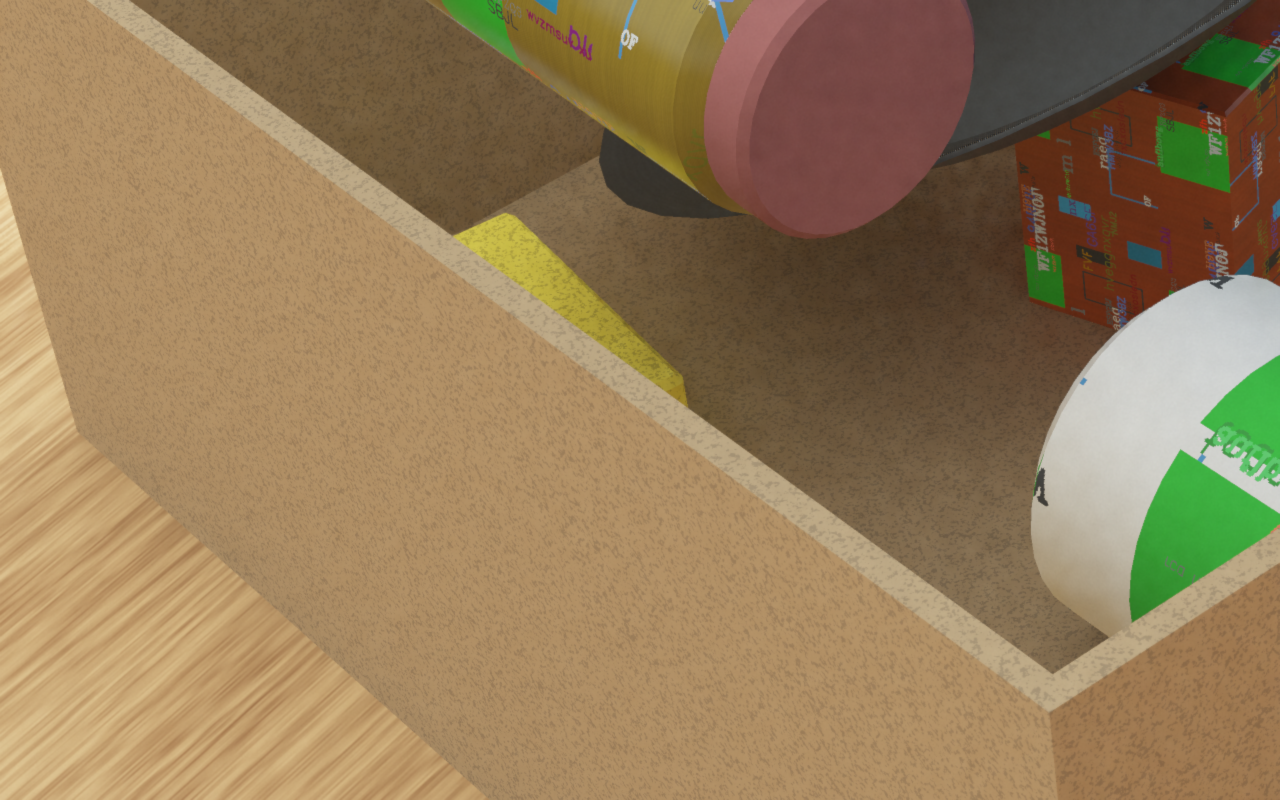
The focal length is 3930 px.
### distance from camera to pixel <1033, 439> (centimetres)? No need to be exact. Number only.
96

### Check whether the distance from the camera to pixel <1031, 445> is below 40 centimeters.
no

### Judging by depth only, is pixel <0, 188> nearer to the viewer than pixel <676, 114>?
no

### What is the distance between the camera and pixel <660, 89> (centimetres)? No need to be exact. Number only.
83

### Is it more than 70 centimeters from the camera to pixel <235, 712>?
yes

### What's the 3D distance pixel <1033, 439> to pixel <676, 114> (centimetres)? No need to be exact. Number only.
18

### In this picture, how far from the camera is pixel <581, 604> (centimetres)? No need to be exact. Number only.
79

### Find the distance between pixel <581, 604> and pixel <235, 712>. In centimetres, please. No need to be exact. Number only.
16

